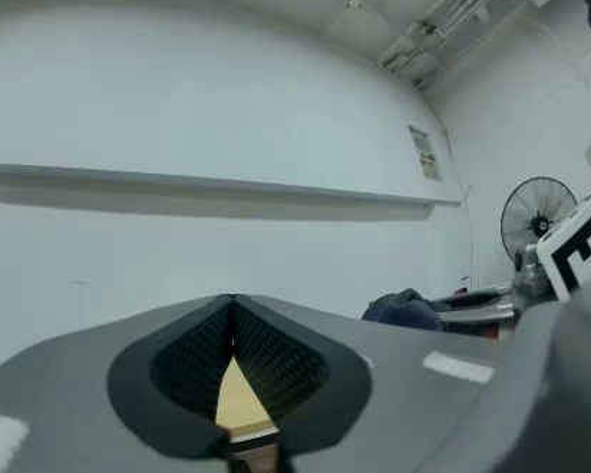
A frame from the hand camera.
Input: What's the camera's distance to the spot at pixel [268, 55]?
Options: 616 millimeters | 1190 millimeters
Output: 1190 millimeters
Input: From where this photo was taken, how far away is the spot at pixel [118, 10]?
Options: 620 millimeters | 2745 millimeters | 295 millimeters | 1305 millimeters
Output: 620 millimeters
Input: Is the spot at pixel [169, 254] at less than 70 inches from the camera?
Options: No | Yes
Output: Yes
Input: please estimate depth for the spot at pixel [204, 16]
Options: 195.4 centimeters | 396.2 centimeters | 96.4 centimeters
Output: 96.4 centimeters
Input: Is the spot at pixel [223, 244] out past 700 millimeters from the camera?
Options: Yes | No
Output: Yes
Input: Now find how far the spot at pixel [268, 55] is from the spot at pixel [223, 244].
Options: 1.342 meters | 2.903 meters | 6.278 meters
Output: 1.342 meters
